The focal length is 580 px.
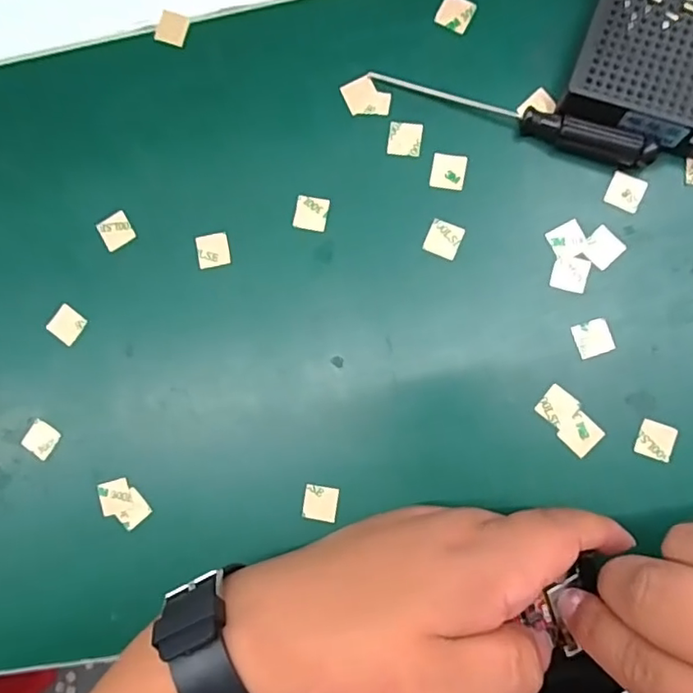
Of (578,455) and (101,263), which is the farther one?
(101,263)

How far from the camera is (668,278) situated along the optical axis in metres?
0.257

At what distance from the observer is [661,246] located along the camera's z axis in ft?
0.849

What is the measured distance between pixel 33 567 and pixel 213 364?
0.131m

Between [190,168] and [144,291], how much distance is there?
6.4cm

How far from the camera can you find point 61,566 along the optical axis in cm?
27.5

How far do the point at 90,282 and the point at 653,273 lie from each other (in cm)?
26.4

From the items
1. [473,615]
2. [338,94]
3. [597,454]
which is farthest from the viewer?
[338,94]

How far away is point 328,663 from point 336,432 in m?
0.110

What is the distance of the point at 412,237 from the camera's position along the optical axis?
10.68 inches

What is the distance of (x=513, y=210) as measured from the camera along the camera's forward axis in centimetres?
26.7

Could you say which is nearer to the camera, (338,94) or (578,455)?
(578,455)

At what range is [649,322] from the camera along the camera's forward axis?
0.257m

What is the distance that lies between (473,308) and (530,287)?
2.7cm

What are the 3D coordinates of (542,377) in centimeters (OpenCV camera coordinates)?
(8.8, 1.4, 25.9)

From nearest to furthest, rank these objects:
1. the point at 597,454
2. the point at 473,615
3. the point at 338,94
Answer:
the point at 473,615 < the point at 597,454 < the point at 338,94

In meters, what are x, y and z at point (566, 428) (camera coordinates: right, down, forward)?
(0.099, 0.037, 0.255)

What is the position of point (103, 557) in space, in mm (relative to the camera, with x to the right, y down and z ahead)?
(-115, 100, 272)

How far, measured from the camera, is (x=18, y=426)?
0.928ft

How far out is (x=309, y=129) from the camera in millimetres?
282

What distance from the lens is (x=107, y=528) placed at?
0.273 m

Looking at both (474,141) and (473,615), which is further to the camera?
(474,141)

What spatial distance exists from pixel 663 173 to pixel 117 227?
0.258 meters
